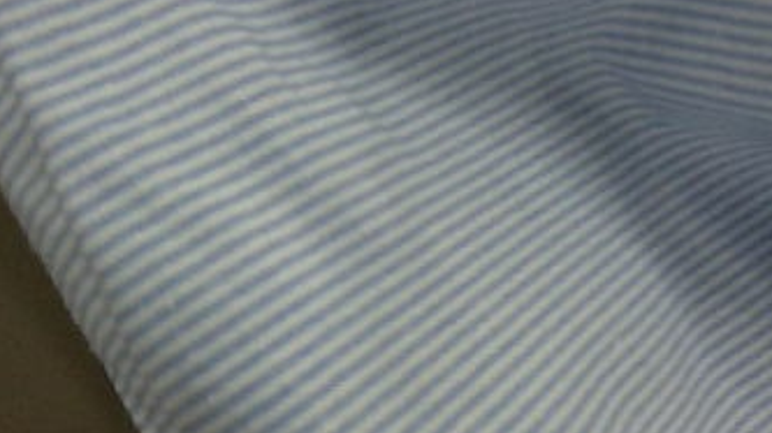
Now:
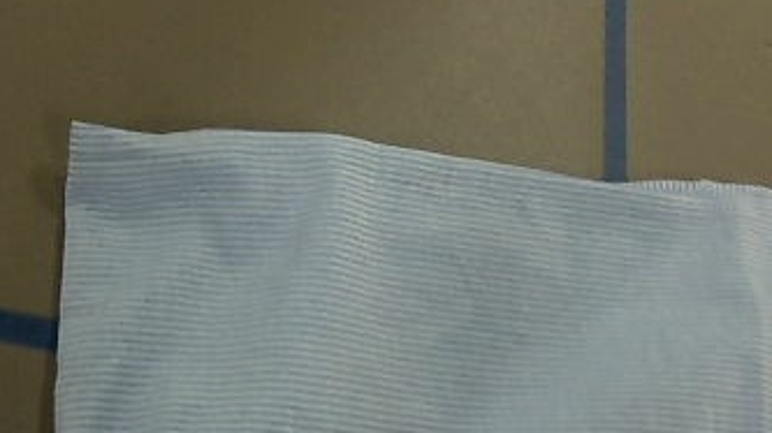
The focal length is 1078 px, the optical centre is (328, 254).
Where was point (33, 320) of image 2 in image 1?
out of view
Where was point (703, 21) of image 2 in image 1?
out of view
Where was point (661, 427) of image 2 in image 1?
out of view
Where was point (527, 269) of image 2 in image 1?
out of view
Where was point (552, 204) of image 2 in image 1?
out of view
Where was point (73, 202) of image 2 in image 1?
out of view
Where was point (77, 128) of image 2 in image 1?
out of view
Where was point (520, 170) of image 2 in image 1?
out of view
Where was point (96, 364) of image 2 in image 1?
out of view
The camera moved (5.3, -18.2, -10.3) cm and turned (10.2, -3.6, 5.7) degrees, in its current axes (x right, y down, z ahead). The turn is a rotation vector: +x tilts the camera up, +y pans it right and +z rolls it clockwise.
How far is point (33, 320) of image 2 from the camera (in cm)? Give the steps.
Same point in image 1: out of view, so can't triangulate
Estimated depth ≈ 33.2 cm
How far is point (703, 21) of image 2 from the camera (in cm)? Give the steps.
Same point in image 1: out of view, so can't triangulate
Estimated depth ≈ 45.8 cm
